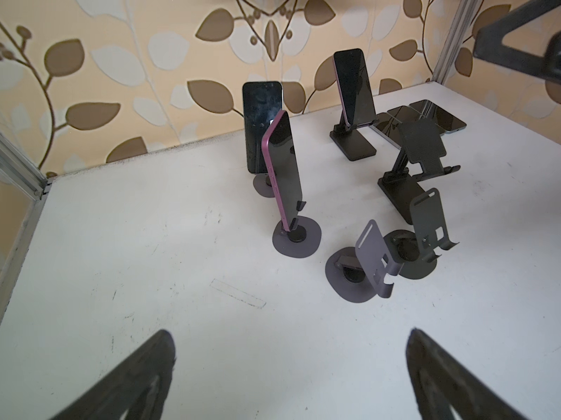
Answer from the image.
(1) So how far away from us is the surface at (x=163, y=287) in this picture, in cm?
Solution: 36.5 cm
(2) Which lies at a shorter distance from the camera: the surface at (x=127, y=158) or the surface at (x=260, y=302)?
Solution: the surface at (x=260, y=302)
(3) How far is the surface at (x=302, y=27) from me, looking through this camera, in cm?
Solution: 56.2 cm
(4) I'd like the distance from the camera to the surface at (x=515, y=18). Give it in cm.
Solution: 13.3 cm
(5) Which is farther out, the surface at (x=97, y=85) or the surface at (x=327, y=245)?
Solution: the surface at (x=97, y=85)
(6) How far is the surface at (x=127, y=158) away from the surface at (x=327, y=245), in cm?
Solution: 55.1 cm
